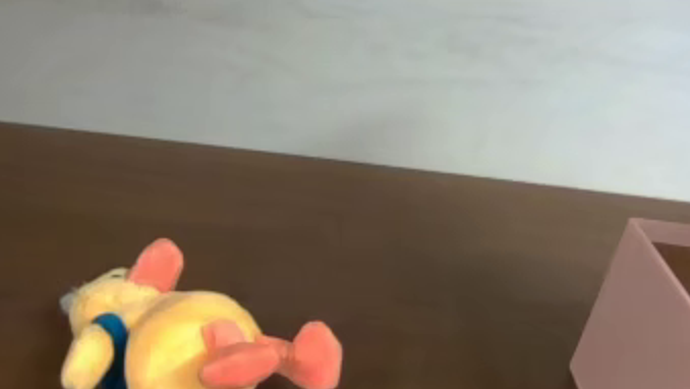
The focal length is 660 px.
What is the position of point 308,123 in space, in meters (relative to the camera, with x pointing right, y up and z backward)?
(-0.034, 0.064, -0.614)

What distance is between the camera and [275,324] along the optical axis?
0.39 metres

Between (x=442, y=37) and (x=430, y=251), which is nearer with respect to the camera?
(x=430, y=251)

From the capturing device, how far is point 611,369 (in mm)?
341

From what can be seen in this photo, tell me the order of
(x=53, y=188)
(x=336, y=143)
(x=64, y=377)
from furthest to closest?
(x=336, y=143)
(x=53, y=188)
(x=64, y=377)

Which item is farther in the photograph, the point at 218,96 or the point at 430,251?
the point at 218,96

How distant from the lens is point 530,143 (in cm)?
62.4

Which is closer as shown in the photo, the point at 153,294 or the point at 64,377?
the point at 64,377

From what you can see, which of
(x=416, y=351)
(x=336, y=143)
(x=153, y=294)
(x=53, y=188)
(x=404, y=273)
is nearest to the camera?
(x=153, y=294)

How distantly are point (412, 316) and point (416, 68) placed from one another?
255mm

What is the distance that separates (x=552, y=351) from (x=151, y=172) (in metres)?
0.35

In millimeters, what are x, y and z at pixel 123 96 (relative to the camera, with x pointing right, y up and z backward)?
(-202, 88, -602)

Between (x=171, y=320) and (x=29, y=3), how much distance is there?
39.9 cm

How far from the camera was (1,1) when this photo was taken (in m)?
0.56

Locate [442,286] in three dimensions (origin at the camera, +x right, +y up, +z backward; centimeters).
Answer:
(6.7, -6.4, -45.6)

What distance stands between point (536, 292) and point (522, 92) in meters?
0.21

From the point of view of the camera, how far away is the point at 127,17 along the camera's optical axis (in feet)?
1.87

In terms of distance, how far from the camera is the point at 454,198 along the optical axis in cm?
58.5

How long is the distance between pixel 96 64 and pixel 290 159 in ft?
0.63

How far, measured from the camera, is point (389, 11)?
1.872 feet

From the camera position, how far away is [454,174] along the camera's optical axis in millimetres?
632

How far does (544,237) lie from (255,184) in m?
0.24

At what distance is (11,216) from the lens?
1.519ft
